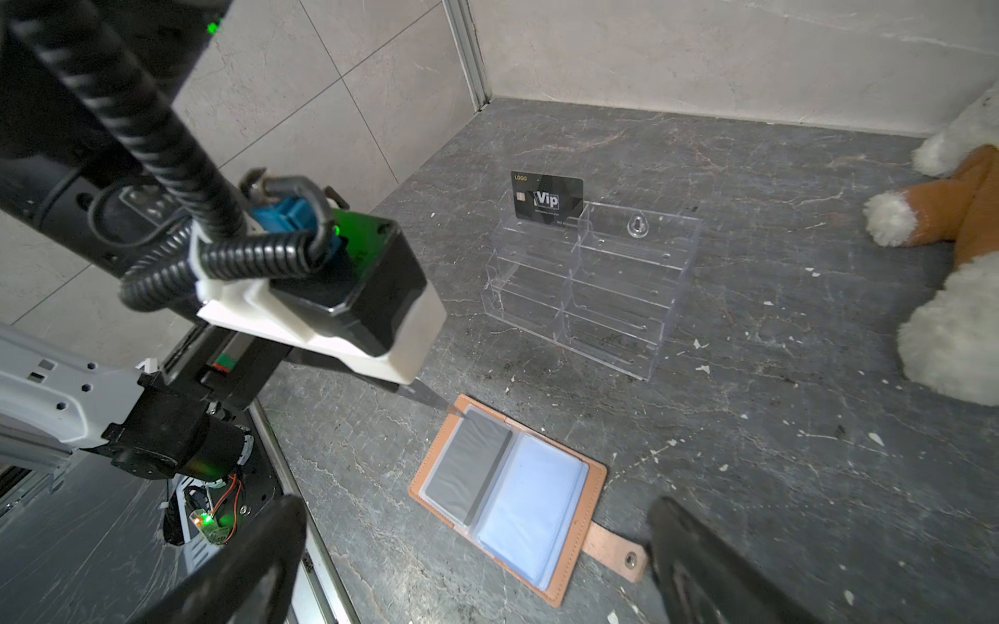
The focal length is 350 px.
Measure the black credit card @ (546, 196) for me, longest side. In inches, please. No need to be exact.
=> 3 inches.
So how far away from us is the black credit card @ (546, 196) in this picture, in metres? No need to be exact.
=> The black credit card @ (546, 196) sits about 0.37 metres away.
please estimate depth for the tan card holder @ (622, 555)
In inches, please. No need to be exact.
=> Somewhere near 10 inches.
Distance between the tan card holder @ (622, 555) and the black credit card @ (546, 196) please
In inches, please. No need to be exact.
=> I'd say 12 inches.
